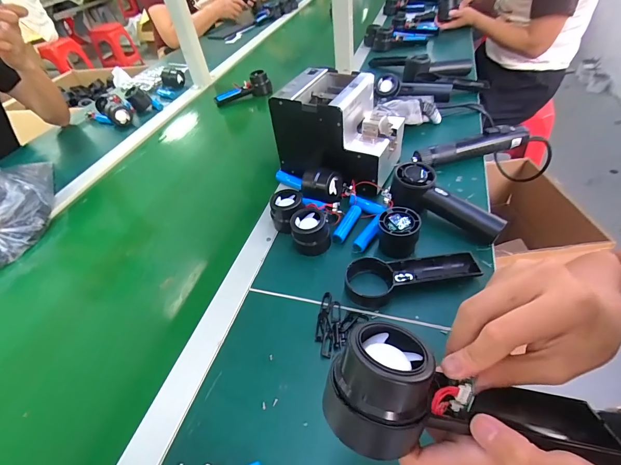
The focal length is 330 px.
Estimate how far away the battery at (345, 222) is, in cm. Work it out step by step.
Edge pixels: (358, 206), (335, 242)
Physical span ≈ 6.4 cm
Span in the image = √((358 − 335)² + (242 − 206)²) = 43 px
Depth = focal length × physical span / span in the image = 330 × 6.4 / 43 = 49.1 cm
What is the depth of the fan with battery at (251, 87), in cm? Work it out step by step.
Edge pixels: (214, 98), (271, 84)
Physical span ≈ 15.8 cm
Span in the image = √((271 − 214)² + (98 − 84)²) = 59 px
Depth = focal length × physical span / span in the image = 330 × 15.8 / 59 = 88.4 cm
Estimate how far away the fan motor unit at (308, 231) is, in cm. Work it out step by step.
Edge pixels: (311, 207), (311, 256)
Physical span ≈ 6.9 cm
Span in the image = 256 − 207 = 49 px
Depth = focal length × physical span / span in the image = 330 × 6.9 / 49 = 46.5 cm
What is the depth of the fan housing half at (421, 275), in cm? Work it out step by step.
Edge pixels: (344, 282), (482, 275)
Physical span ≈ 17.2 cm
Span in the image = √((482 − 344)² + (282 − 275)²) = 138 px
Depth = focal length × physical span / span in the image = 330 × 17.2 / 138 = 41.1 cm
